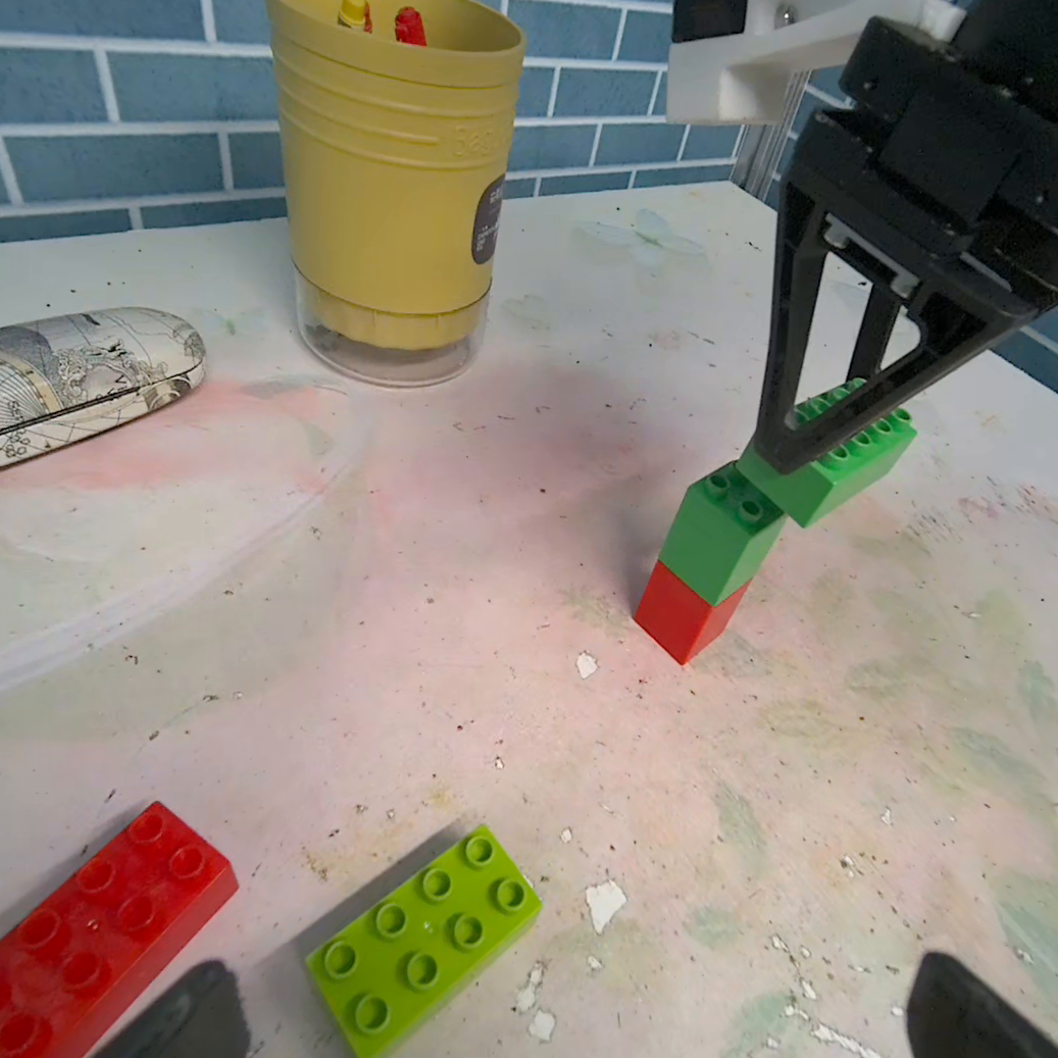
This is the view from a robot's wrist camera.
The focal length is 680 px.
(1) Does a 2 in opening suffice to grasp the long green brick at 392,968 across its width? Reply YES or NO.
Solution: YES
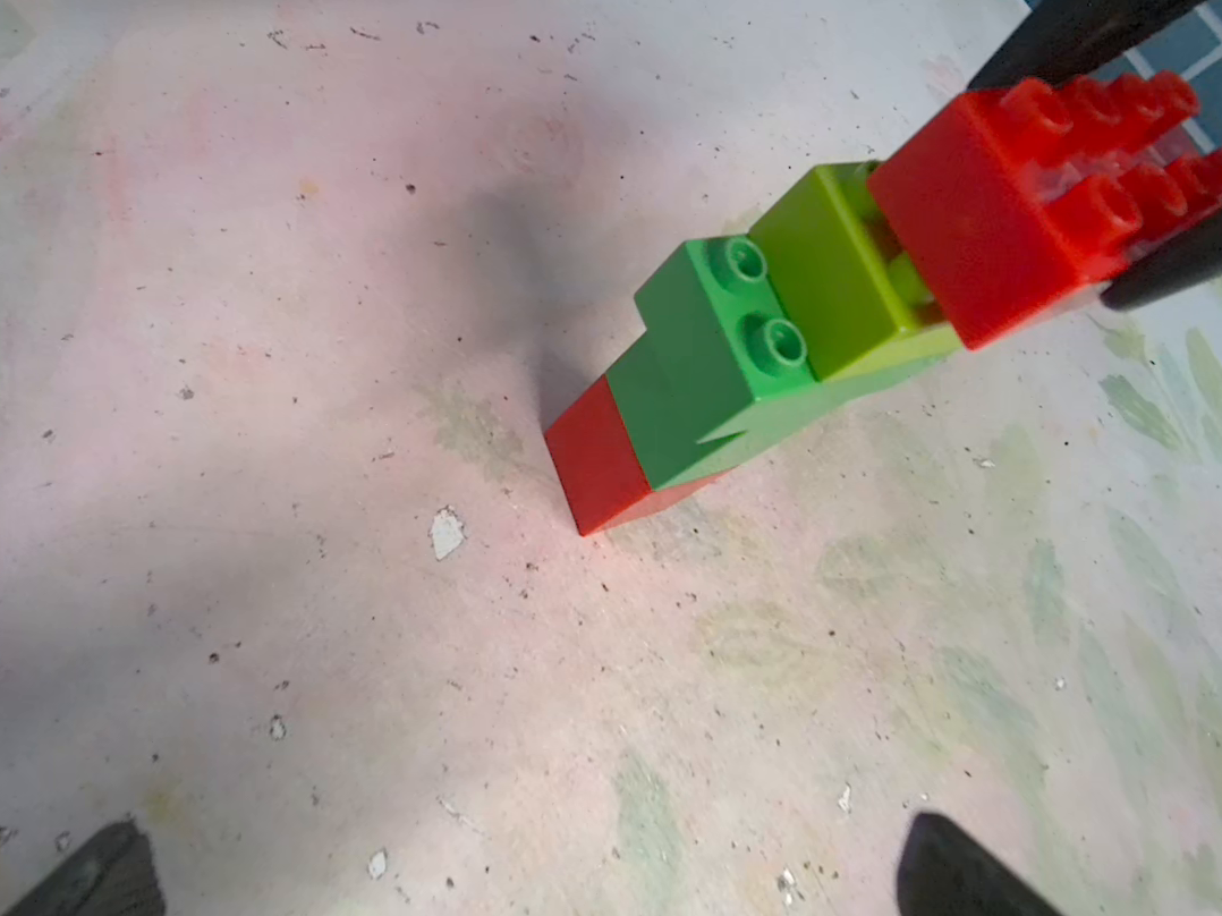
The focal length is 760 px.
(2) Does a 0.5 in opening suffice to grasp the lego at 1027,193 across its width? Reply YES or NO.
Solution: NO
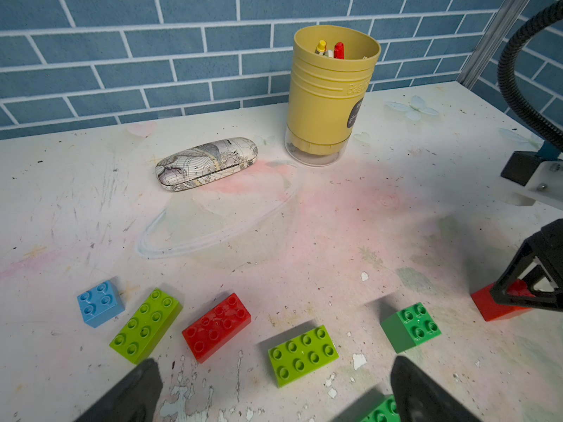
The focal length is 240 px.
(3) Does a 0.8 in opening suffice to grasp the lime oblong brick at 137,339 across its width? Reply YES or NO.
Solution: NO
